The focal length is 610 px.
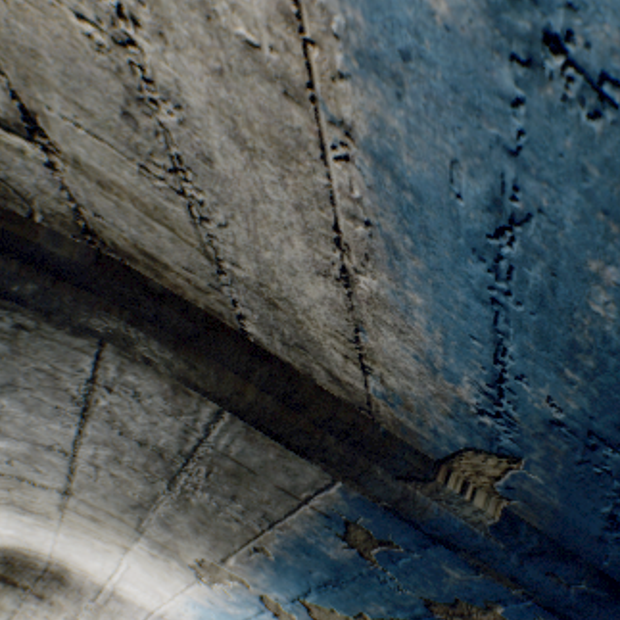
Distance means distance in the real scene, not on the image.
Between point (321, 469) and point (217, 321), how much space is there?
1.54 ft

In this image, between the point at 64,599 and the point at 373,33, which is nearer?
the point at 373,33

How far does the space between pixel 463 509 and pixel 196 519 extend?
123 centimetres

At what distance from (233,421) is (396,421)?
50 centimetres

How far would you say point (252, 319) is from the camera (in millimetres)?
1284

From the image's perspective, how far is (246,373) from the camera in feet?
4.46

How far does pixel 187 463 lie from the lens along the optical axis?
1.95 meters

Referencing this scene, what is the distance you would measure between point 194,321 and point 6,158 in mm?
426

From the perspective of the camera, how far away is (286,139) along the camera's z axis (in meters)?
0.94

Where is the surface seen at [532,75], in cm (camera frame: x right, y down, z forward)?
(26, -27, 71)

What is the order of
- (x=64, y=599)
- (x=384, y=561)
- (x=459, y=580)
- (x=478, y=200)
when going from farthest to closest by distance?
(x=64, y=599) > (x=384, y=561) > (x=459, y=580) > (x=478, y=200)

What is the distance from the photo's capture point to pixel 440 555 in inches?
65.2

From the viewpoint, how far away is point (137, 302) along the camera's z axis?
1.33 m

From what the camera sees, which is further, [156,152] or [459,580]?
[459,580]

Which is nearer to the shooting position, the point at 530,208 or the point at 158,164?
the point at 530,208

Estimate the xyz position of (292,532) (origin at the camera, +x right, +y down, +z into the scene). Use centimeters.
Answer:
(-5, 73, 199)

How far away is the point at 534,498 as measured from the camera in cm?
127

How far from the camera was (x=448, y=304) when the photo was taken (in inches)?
39.6

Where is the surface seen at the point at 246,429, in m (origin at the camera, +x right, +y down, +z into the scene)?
(-0.15, 0.32, 1.62)

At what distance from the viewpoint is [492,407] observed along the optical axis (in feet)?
3.71

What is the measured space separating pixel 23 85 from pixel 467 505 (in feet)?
3.81

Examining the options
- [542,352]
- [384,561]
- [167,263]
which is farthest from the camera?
[384,561]

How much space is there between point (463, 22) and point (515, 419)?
2.34 feet
